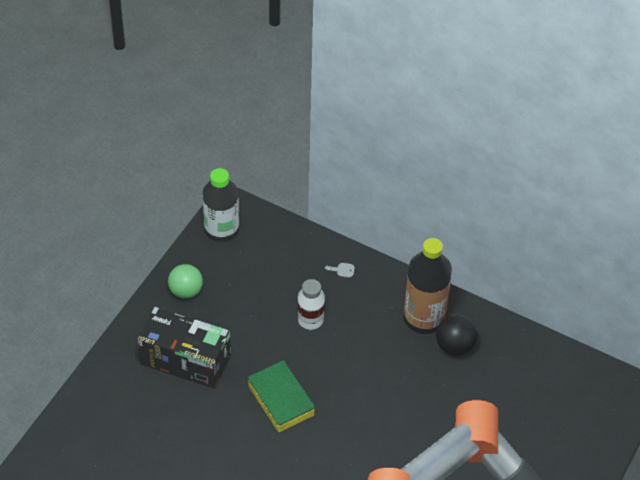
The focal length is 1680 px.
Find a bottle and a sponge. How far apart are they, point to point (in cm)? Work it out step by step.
Bottle: pixel (311, 305), depth ≈ 270.3 cm
Sponge: pixel (281, 396), depth ≈ 264.3 cm
Difference in the image plane ≈ 14.9 cm
Depth difference = 270.3 - 264.3 = 6.0 cm
Straight-line distance = √(difference in the image plane² + depth difference²) = √(14.9² + 6.0²) = 16.1 cm
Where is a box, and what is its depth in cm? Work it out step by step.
Pixel: (184, 347)
Edge pixels: (141, 333), (227, 361)
Size in the image = √((227 - 141)² + (361 - 333)²) = 90 px
True size ≈ 14.5 cm
Depth = focal length · true size / size in the image = 1680 · 14.5 / 90 = 270.7 cm
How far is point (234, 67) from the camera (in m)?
3.980
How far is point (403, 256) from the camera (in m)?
3.446
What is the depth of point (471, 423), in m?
2.245
